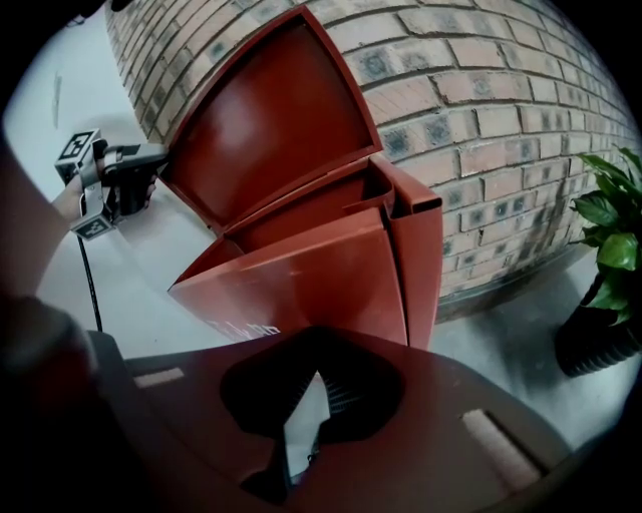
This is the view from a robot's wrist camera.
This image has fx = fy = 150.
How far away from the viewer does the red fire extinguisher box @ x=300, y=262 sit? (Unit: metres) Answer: 0.065 metres
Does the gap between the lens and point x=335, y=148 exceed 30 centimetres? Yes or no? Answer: no
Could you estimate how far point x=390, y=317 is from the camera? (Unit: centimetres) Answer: 7.8 centimetres
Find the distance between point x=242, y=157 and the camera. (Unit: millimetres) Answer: 217 millimetres
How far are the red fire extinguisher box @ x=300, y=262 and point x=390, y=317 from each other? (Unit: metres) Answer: 0.060 metres
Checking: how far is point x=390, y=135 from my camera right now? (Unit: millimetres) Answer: 183 millimetres
